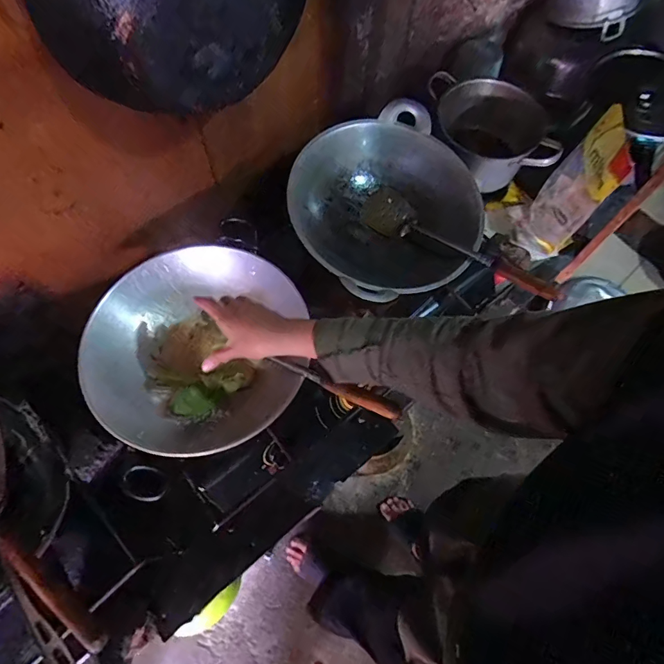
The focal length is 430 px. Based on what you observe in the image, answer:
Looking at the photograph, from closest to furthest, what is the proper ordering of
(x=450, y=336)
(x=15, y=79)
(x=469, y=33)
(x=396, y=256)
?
1. (x=450, y=336)
2. (x=15, y=79)
3. (x=396, y=256)
4. (x=469, y=33)

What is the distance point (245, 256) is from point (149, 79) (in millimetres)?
301

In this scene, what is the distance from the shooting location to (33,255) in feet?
2.18

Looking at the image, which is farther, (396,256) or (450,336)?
(396,256)

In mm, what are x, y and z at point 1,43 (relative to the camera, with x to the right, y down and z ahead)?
(-346, -302, 446)

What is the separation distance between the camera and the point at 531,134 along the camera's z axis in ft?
3.32

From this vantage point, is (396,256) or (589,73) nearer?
(396,256)

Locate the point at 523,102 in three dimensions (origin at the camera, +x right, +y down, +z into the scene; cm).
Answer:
(43.1, -51.6, 95.7)

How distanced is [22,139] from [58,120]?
0.05 meters

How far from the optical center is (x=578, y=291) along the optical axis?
1396mm

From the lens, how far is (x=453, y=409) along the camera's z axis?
447 mm

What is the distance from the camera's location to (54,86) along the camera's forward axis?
0.50 metres

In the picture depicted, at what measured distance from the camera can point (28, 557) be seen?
0.56 m

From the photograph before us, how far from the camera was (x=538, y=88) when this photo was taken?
114.3cm

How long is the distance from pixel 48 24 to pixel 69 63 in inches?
1.66

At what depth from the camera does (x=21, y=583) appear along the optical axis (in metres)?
0.54

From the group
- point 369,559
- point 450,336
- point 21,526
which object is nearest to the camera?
point 450,336

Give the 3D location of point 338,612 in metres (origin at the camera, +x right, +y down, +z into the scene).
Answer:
(0.015, 0.620, 0.941)

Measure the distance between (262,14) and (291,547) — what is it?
50.11 inches

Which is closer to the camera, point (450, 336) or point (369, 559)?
point (450, 336)

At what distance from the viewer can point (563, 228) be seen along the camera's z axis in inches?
37.27

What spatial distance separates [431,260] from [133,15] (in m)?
0.58

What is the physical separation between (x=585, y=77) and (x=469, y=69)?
0.916 ft
